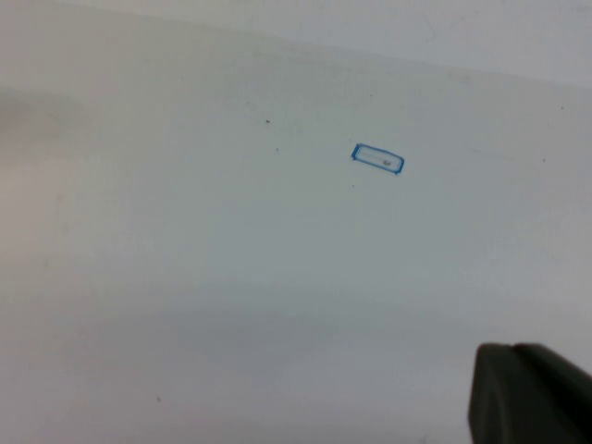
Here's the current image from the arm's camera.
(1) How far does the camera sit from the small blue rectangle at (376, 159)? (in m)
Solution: 0.414
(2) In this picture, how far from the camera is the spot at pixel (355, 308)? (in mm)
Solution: 309
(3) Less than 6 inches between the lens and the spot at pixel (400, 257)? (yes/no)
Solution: No
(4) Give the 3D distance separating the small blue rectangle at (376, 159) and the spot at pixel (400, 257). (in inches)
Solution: 3.9
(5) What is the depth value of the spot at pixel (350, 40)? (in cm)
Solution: 53.4
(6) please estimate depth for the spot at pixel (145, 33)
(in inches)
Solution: 18.9
